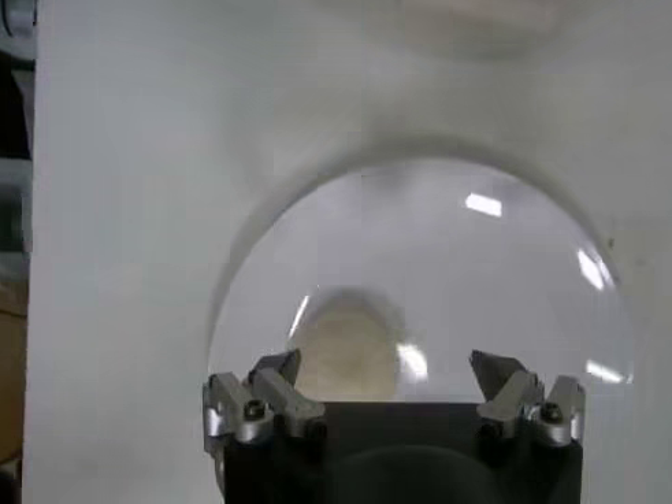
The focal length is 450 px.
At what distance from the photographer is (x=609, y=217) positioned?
0.325 m

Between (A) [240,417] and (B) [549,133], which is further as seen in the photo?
(B) [549,133]

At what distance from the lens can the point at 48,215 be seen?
315 mm

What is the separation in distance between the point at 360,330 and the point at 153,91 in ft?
0.720

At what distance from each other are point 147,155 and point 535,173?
0.279 metres

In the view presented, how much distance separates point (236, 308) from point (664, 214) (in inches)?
12.99

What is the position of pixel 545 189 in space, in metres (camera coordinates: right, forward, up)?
(0.157, 0.325, 0.047)

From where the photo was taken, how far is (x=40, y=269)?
315mm

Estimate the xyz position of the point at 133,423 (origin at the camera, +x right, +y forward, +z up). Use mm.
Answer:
(-138, 316, -118)

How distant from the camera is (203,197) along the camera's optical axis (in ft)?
1.043

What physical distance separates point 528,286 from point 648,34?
8.57 inches

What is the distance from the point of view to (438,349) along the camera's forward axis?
12.61 inches

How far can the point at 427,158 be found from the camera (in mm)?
320

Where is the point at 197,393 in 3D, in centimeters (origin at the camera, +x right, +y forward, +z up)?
(-9.5, 31.7, -9.8)

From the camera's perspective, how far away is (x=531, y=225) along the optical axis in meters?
0.317

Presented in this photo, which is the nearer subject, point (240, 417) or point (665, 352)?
point (240, 417)

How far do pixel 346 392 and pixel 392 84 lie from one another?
0.223 meters

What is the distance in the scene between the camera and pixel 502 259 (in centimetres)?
31.6

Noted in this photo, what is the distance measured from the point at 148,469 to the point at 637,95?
451mm

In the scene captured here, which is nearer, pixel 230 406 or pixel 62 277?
pixel 230 406

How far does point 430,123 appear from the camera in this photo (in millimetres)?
322
